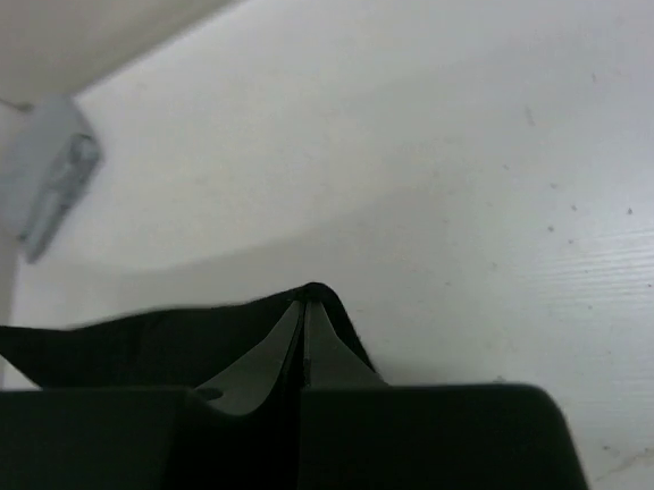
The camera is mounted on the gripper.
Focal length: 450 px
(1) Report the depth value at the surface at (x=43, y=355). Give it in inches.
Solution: 15.6 in.
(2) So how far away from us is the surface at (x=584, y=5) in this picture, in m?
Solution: 0.329 m.
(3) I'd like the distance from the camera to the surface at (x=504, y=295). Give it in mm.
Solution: 318 mm.
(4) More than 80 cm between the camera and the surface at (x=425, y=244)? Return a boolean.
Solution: False
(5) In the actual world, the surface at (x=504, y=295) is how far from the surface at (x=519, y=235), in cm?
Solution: 4.4 cm.
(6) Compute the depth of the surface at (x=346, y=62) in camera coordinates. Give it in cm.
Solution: 43.8 cm.
